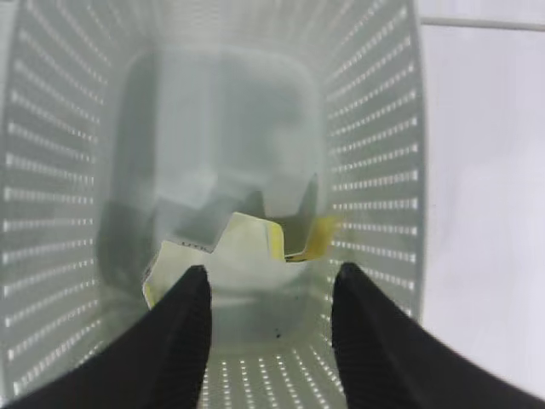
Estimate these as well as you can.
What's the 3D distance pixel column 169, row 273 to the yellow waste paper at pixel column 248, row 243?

About 5.4cm apart.

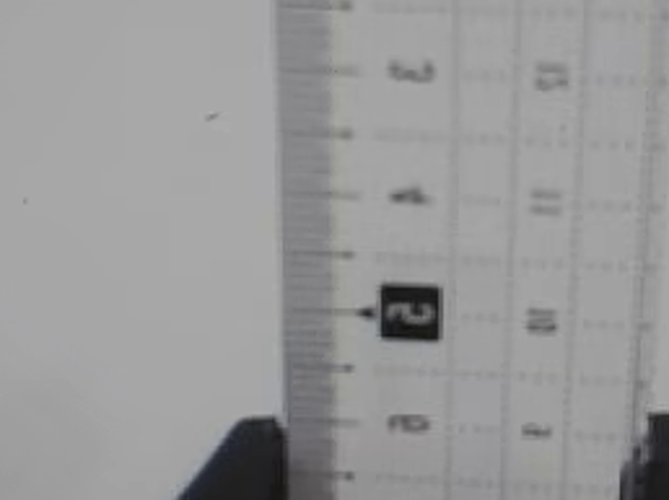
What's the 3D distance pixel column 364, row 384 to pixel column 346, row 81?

About 2.6cm apart.

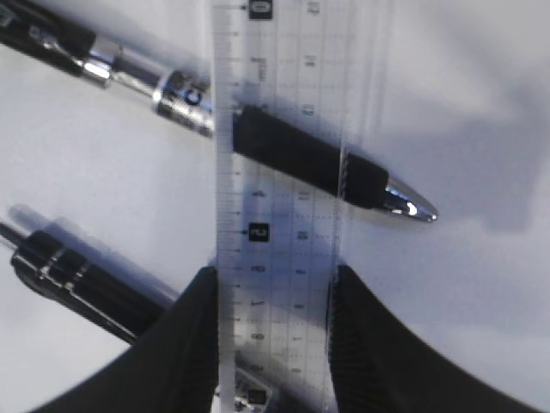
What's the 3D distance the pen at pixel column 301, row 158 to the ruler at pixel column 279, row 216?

About 1.5cm apart.

